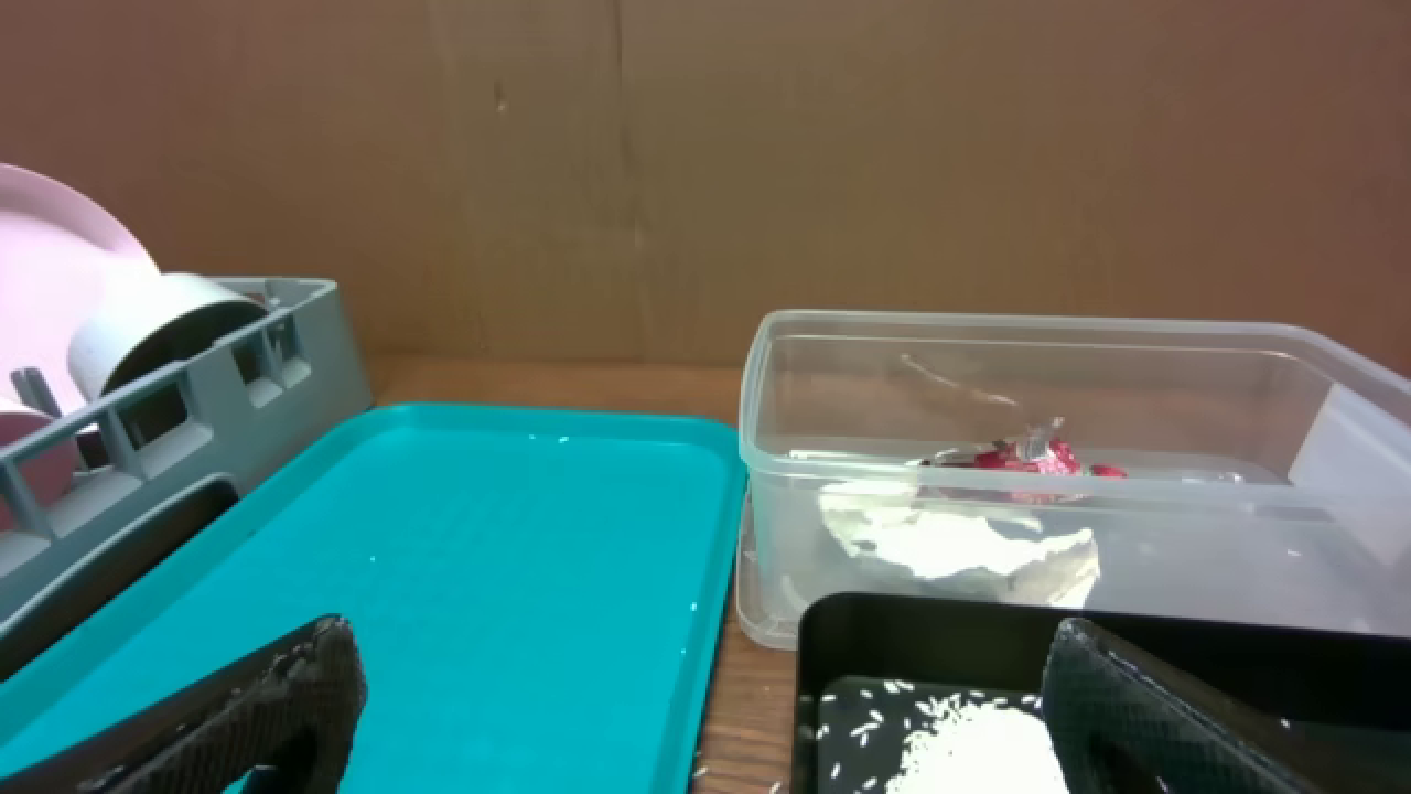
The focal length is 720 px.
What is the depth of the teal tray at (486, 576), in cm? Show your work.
Real span ≈ 30.6 cm
Edges: (129, 590), (724, 609)
Span in pixels = √((724 − 129)² + (609 − 590)²) = 595 px
Distance from the camera = focal length × real span / span in pixels = 720 × 30.6 / 595 = 37.0 cm
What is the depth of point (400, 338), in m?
0.67
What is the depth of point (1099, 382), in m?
0.44
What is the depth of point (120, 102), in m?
0.61
